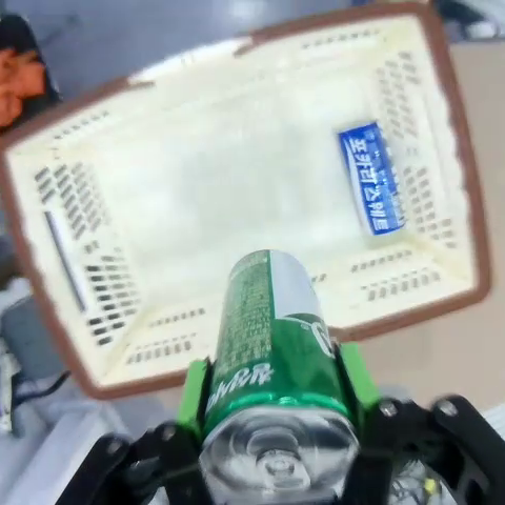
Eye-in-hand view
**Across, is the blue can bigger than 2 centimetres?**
yes

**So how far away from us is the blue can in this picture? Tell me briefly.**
41.7 centimetres from the camera.

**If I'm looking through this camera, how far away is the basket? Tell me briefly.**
Approximately 34.9 centimetres.

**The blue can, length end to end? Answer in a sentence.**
My estimate is 12.9 centimetres.

